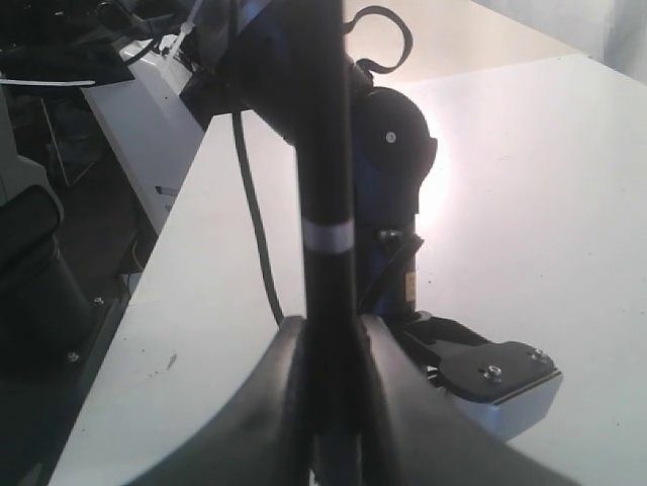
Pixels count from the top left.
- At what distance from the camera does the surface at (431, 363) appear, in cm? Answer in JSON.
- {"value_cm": 23.0}
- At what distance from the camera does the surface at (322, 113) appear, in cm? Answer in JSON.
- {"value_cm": 8.5}
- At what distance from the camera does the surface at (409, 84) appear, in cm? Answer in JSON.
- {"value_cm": 108.9}
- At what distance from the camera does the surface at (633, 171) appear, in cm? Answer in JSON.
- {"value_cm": 62.1}
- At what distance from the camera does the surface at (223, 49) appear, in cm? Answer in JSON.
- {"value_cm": 25.2}
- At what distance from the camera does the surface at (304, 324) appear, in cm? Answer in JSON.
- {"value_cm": 11.1}
